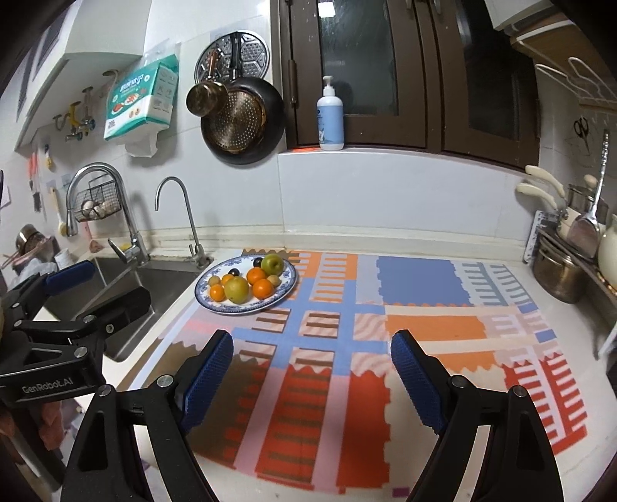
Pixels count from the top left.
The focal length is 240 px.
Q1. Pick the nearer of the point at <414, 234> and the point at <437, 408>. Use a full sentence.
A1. Of the two, the point at <414, 234> and the point at <437, 408>, the one nearest the camera is the point at <437, 408>.

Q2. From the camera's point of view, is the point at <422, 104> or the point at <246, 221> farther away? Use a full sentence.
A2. Comparing the point at <422, 104> and the point at <246, 221>, the more distant object is the point at <246, 221>.

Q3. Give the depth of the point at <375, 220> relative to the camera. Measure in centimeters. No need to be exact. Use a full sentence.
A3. The camera depth at the point at <375, 220> is 57 cm.

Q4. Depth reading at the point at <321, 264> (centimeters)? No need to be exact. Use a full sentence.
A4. From the viewpoint of this photo, the point at <321, 264> is 55 cm away.

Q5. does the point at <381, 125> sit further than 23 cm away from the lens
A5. Yes

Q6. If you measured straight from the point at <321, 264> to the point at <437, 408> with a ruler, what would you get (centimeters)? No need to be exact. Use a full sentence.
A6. The point at <321, 264> and the point at <437, 408> sit about 49 cm from each other.

